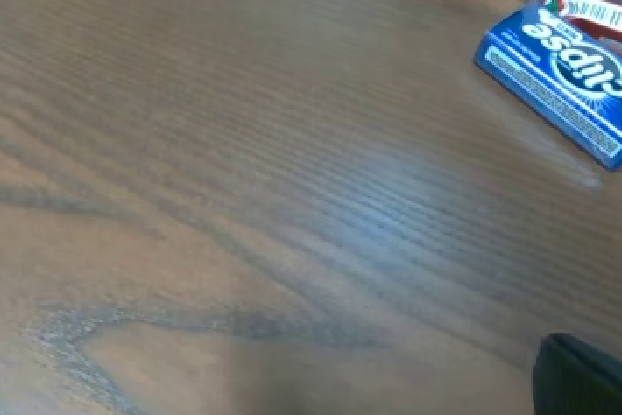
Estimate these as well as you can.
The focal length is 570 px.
Prompt: What left-right shift would put the TCP in line with the blue gum pack at (596, 97) in millimetres?
Response: right by 139

Prompt: The blue gum pack at (596, 97) — how far ahead of the fingertips along the approach axis in millimetres? Digits only.
Response: 149

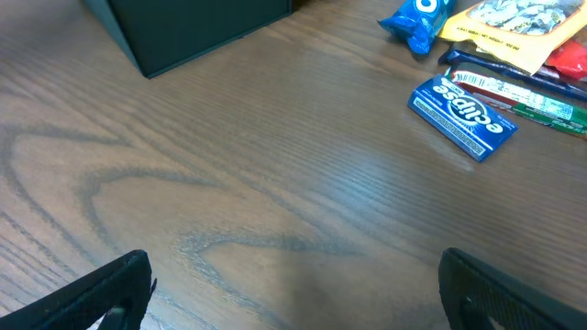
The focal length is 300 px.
Prompt: What left-right shift would put the TCP in line with the blue gum pack at (475, 127) in millimetres?
Response: right by 140

Prompt: The blue gum pack at (475, 127) — how far ahead of the fingertips along the approach axis in millimetres? Digits only.
Response: 146

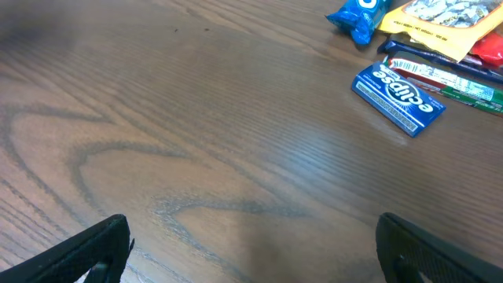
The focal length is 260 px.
Prompt: What left-right shift would put the TCP in line with the blue gum pack at (409, 107) in millimetres?
Response: right by 142

Prompt: The crinkled foil packet at (446, 23) — how far ahead of the fingertips along the approach axis in millimetres? Digits only.
Response: 226

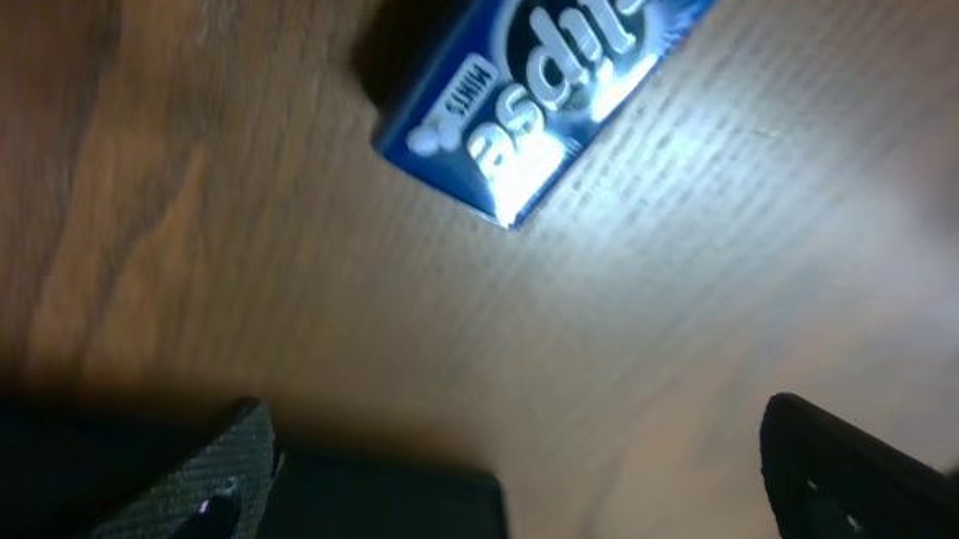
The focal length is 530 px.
Prompt: What left-right shift would put the TCP in line with the blue gum pack at (577, 17) in millimetres?
Response: right by 12

Prompt: The blue gum pack at (577, 17) — how far ahead of the fingertips along the approach axis in millimetres? Digits only.
Response: 30

